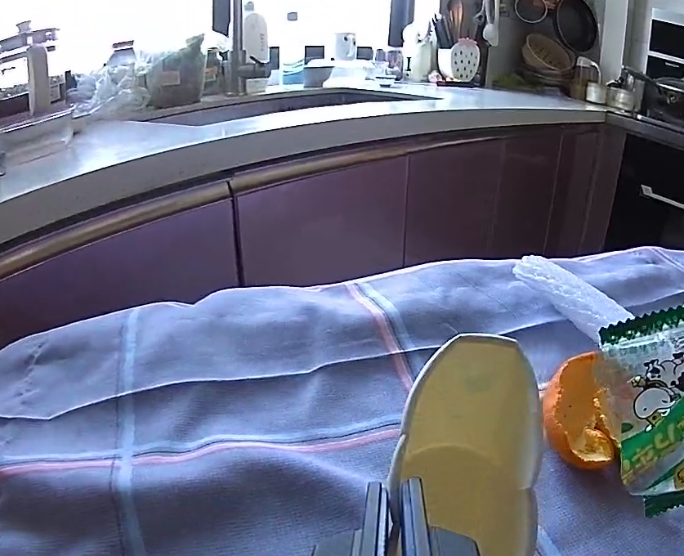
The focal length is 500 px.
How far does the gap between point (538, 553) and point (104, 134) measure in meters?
0.78

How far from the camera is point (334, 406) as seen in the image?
26.3cm

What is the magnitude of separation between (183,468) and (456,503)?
146mm

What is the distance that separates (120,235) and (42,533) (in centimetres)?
38.7

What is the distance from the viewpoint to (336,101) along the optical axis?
124.2 centimetres

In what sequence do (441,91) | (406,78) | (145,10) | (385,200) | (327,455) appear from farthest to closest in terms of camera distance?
(406,78), (441,91), (145,10), (385,200), (327,455)

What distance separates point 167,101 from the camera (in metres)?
0.98

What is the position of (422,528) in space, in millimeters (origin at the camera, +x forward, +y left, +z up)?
(89, -16, -49)

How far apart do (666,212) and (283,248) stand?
4.418ft

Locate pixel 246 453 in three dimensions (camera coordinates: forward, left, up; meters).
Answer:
(0.219, 0.046, -0.080)

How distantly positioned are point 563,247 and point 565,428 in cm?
148.2

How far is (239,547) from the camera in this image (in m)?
0.18

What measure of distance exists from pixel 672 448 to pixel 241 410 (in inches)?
8.05

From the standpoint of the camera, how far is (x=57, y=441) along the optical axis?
219mm

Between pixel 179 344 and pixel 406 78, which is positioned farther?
pixel 406 78

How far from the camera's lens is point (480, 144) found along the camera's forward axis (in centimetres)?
98.0

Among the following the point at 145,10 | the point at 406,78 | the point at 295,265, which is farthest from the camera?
the point at 406,78

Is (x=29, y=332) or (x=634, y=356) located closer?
(x=634, y=356)

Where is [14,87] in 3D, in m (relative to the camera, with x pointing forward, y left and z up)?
(0.741, 0.610, 0.382)

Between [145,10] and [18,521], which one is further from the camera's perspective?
[145,10]

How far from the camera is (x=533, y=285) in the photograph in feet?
1.07

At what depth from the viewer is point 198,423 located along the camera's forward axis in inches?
9.49

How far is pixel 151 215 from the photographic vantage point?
1.750 ft
